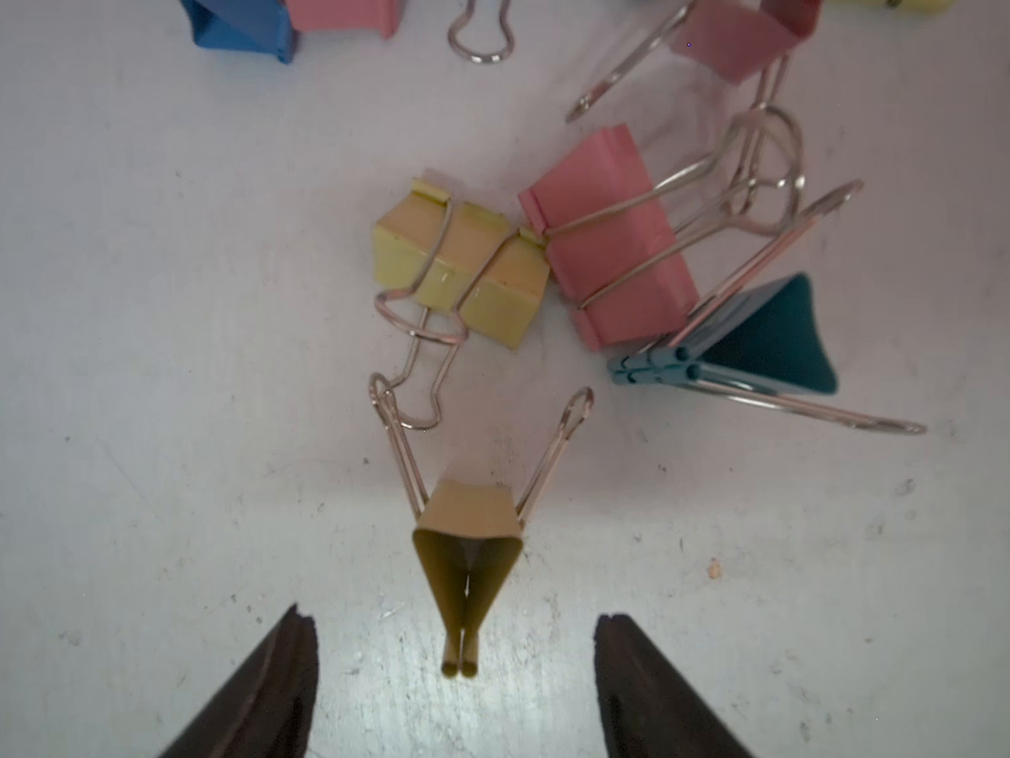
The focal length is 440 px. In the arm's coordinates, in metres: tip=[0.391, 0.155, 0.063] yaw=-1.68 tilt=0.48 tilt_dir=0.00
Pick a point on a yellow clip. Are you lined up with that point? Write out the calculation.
Yellow clip: at (467, 564)
Spot straight below the gripper: (471, 621)
Gap right in the picture: about -0.001 m
Gap up in the picture: about 0.012 m
Picture right, in the arm's axes = (cos(yaw), sin(yaw)) = (cos(-1.68), sin(-1.68)) = (-0.109, -0.994)
Picture up, in the arm's axes = (-sin(yaw), cos(yaw)) = (0.994, -0.109)
Move = gap right * picture right + gap up * picture up = -0.001 * (-0.109, -0.994) + 0.012 * (0.994, -0.109) = (0.012, 0.000) m
New position = tip + move = (0.391, 0.155) + (0.012, 0.000) = (0.403, 0.155) m
Length of the move = sqrt(0.012^2 + 0.000^2) = 0.012 m
Lined up (within 0.02 m)? 0.012 < 0.02, so yes
